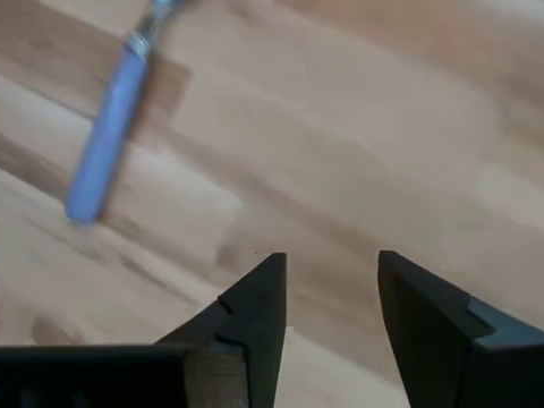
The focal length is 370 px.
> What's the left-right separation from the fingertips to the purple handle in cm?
left by 10.3 centimeters
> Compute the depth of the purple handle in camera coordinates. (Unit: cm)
18.0 centimeters
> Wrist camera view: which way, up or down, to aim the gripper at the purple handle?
up
